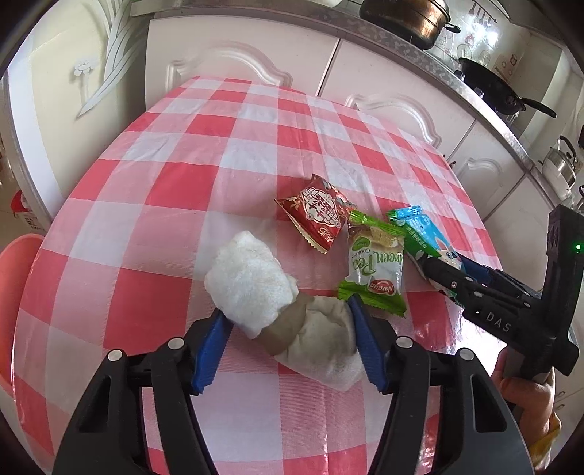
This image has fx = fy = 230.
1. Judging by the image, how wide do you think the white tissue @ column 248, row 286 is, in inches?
Approx. 1.4 in.
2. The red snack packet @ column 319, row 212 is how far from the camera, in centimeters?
Approx. 16.9 cm.
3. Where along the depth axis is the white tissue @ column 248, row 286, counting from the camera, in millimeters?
Approx. 89 mm.
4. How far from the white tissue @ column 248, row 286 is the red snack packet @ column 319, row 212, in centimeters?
Approx. 9.7 cm.
